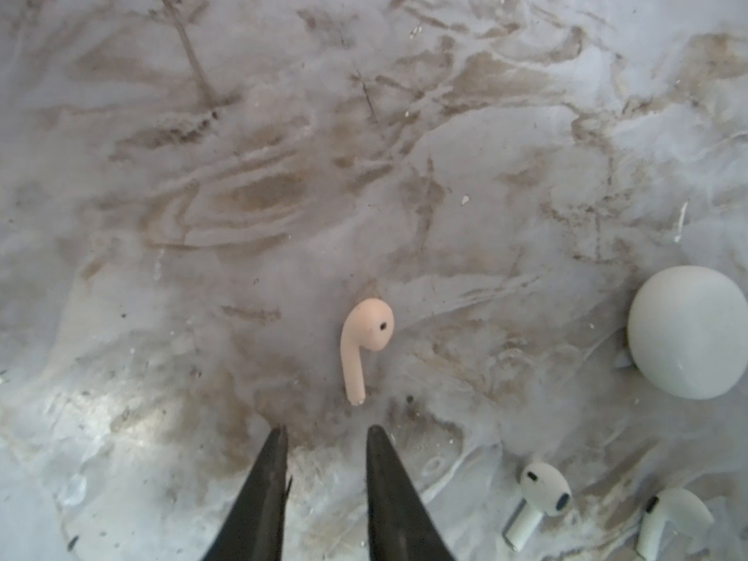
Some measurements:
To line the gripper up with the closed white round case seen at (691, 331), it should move 14.1 centimetres to the right and 0.1 centimetres up.
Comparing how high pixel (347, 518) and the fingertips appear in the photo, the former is lower.
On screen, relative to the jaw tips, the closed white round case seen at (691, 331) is higher.
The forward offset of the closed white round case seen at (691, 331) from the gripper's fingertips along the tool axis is 4.3 centimetres.
